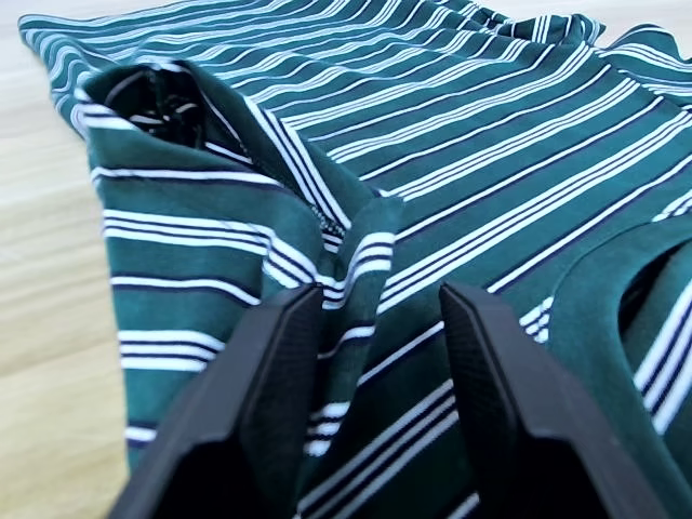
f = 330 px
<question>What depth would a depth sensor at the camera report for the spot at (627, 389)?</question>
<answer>9.6 cm</answer>
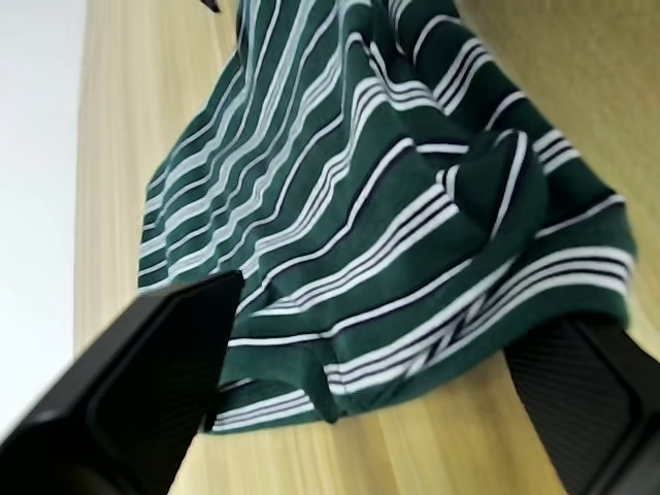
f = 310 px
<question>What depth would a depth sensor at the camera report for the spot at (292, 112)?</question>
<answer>16.8 cm</answer>
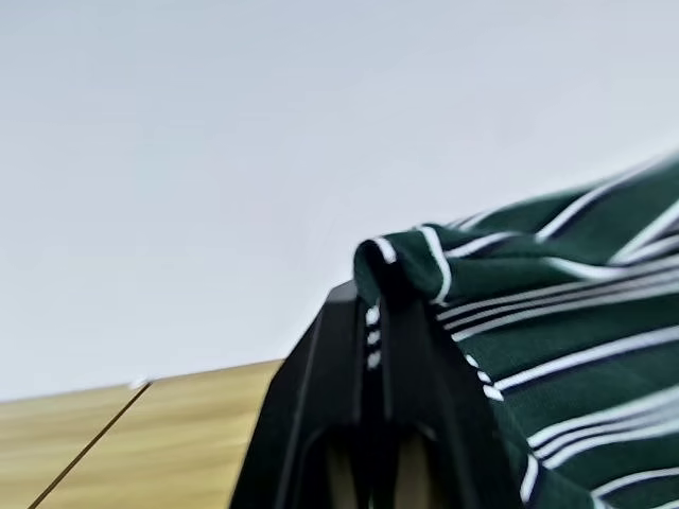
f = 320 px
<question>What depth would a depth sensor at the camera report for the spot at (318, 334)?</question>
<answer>6.6 cm</answer>
